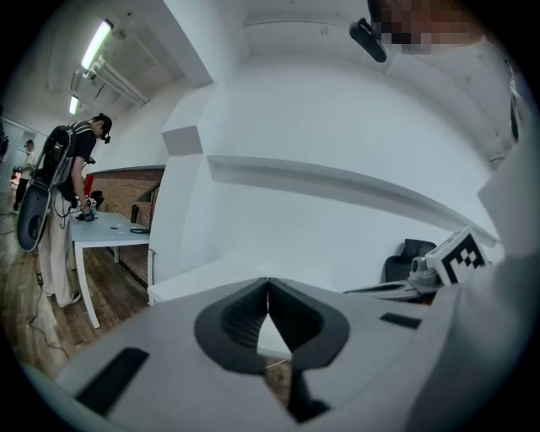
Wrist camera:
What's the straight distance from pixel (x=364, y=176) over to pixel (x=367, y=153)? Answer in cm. Roughly 16.9cm
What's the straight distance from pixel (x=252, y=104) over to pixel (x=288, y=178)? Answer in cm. Roughly 69.1cm
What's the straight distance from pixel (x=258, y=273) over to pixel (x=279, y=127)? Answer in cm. Roughly 97.8cm
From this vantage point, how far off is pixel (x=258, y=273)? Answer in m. Roughly 0.745m
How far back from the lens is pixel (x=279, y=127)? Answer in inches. Roughly 30.4in
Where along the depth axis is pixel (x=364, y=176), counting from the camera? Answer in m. Roughly 0.692m
